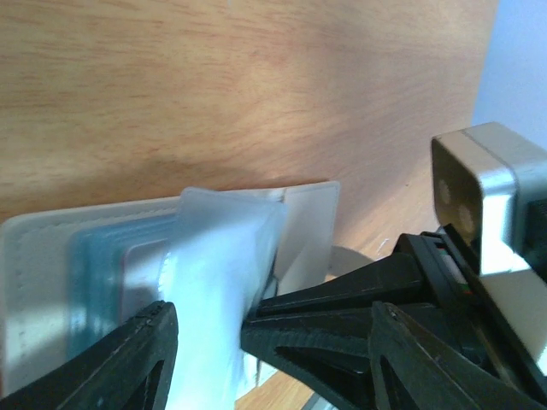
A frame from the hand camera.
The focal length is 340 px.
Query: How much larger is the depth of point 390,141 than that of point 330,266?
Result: 52 mm
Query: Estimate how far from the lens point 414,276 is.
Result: 142 mm
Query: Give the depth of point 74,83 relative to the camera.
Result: 76 mm
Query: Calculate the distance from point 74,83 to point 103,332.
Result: 63 mm
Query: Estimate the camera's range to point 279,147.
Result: 145 mm
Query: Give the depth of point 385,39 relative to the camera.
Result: 205 mm
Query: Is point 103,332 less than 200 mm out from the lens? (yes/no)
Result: yes
